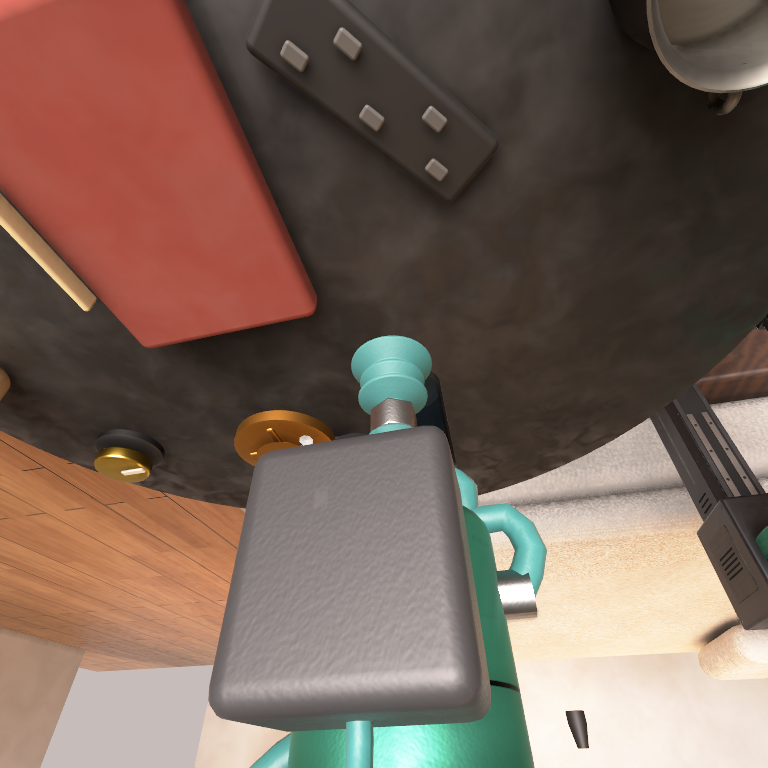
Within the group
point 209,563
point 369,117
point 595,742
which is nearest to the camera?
point 369,117

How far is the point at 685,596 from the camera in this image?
5.547 ft

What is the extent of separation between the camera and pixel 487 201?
0.306 metres

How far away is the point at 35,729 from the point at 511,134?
679.1 centimetres

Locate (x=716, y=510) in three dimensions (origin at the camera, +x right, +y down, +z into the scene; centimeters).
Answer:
(57.2, 21.8, 75.1)

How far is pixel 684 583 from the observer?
5.153 feet

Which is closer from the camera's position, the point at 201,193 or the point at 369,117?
the point at 369,117

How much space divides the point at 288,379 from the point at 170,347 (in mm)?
113

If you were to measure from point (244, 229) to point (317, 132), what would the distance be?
77 mm

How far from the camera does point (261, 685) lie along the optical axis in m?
0.049

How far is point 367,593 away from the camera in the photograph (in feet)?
0.171

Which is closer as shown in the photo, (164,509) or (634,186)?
(634,186)

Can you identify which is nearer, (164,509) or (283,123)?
(283,123)

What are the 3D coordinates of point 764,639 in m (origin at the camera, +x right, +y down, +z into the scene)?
(1.604, 1.077, 1.840)

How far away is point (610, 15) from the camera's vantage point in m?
0.231

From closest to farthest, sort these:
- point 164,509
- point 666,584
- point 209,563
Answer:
point 666,584, point 164,509, point 209,563

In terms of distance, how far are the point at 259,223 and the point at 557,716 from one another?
15.592 feet

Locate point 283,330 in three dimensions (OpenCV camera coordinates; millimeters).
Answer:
(-91, -48, 395)

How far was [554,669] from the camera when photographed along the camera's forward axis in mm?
3909

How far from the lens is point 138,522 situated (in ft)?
8.429

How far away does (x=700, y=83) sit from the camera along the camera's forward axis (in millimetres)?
201

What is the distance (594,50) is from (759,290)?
10.10 inches

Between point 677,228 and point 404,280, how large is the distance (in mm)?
206
